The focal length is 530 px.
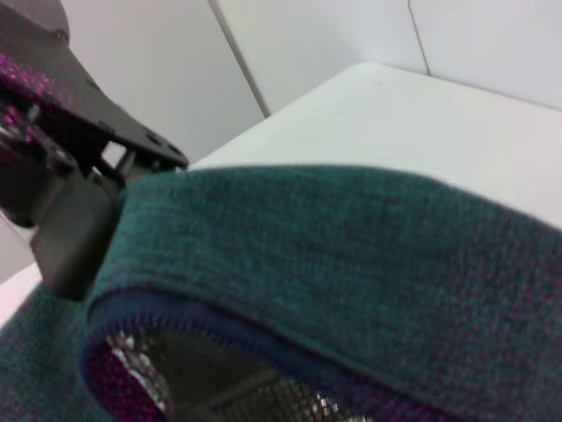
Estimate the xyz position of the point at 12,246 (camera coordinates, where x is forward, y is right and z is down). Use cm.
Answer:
(143.3, -73.2, 9.1)

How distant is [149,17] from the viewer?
138.5 cm

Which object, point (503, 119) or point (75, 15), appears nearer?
point (503, 119)

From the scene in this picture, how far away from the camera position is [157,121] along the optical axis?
154.6 cm

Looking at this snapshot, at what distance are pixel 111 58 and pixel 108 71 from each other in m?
0.04

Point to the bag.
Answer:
[352,237]

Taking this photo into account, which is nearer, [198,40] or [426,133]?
[426,133]

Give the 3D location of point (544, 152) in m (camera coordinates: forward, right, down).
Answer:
(0.489, 0.235, -0.055)

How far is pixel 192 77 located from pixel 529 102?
1.11 meters

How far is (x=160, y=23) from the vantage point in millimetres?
1402

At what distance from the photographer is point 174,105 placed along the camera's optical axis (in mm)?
1538

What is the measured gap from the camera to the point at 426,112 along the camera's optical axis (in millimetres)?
629

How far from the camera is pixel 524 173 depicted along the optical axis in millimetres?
478

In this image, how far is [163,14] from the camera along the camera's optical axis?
54.86 inches

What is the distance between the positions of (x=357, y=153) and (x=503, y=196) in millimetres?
194

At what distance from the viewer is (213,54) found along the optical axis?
4.893ft

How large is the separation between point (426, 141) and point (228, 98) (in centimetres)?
107.7

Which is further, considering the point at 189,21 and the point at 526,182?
the point at 189,21
